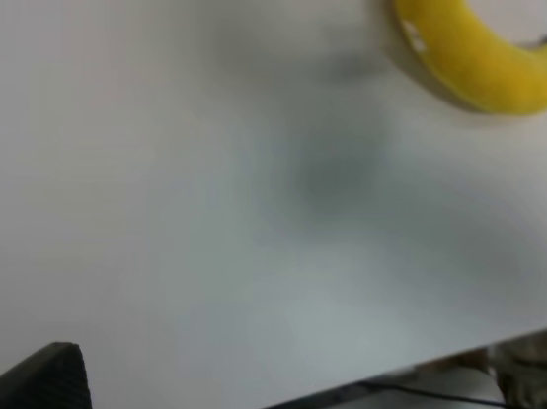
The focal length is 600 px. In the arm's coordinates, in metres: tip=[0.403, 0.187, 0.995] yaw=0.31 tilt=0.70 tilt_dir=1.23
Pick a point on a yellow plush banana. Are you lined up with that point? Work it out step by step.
Yellow plush banana: pixel (504, 78)
Where the gripper would land if lowered straight down: (124, 341)
Gap right in the image ≈ 0.239 m
Gap up in the image ≈ 0.169 m
Image right, in the arm's axes = (cos(yaw), sin(yaw)) = (cos(0.31), sin(0.31)) = (0.952, 0.305)
Image up, in the arm's axes = (-sin(yaw), cos(yaw)) = (-0.305, 0.952)
Move = gap right * image right + gap up * image up = 0.239 * (0.952, 0.305) + 0.169 * (-0.305, 0.952) = (0.176, 0.234) m
New position = tip + move = (0.403, 0.187) + (0.176, 0.234) = (0.579, 0.421) m
Distance to move = sqrt(0.176^2 + 0.234^2) = 0.293 m
Lined up (within 0.02 m)? 0.293 >= 0.02, so no
